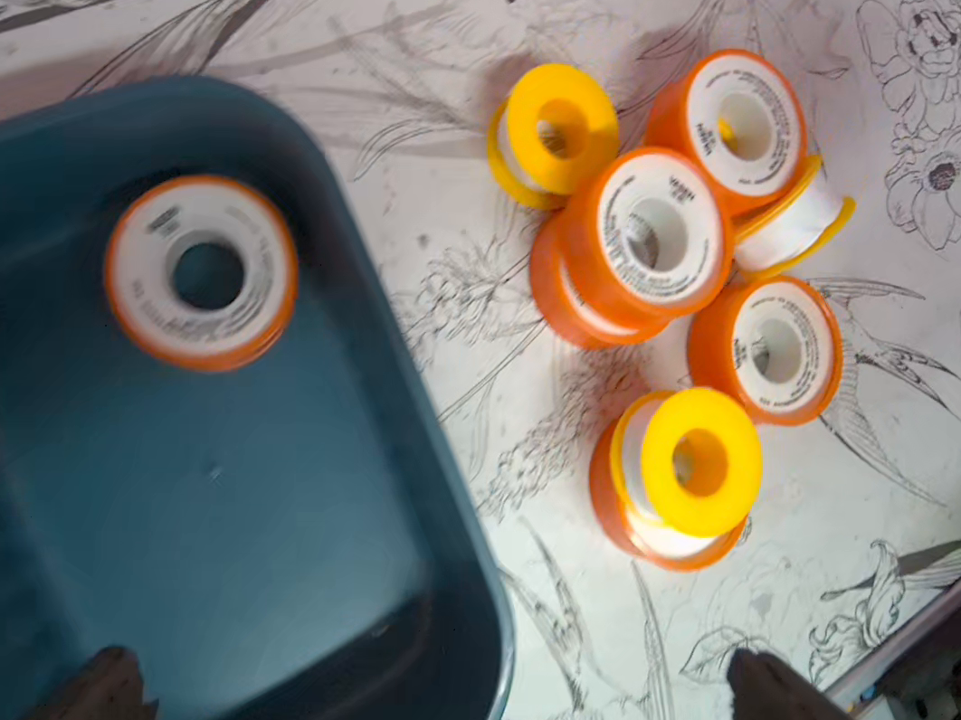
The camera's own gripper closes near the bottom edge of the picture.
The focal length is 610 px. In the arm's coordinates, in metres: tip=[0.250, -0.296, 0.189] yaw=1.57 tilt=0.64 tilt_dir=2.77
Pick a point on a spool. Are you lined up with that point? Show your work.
Spool: at (213, 220)
Going straight down, the gripper lands at: (334, 515)
Gap right in the image ≈ -0.051 m
Gap up in the image ≈ 0.110 m
Image right, in the arm's axes = (cos(yaw), sin(yaw)) = (cos(1.57), sin(1.57)) = (0.001, 1.000)
Image up, in the arm's axes = (-sin(yaw), cos(yaw)) = (-1.000, 0.001)
Move = gap right * image right + gap up * image up = -0.051 * (0.001, 1.000) + 0.110 * (-1.000, 0.001) = (-0.110, -0.051) m
Goal = tip + move = (0.250, -0.296) + (-0.110, -0.051) = (0.140, -0.347) m
Distance to move = sqrt((-0.110)^2 + (-0.051)^2) = 0.121 m
Lined up (within 0.02 m)? 0.121 >= 0.02, so no
